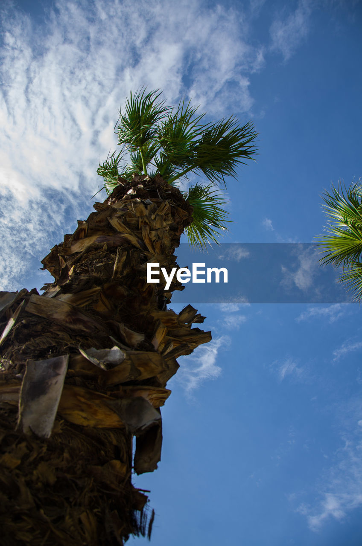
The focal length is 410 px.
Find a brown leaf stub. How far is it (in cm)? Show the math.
Pixel: (41, 395)
Edge pixels: (30, 432), (50, 358)
Span in the image = √((50 - 30)² + (432 - 358)²) = 77 px
Real span ≈ 13.0 cm
Depth = focal length · real span / span in the image = 410 · 13.0 / 77 = 69.2 cm
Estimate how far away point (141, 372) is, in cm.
83.7
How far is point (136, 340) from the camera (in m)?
0.893
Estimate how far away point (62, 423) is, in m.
0.713
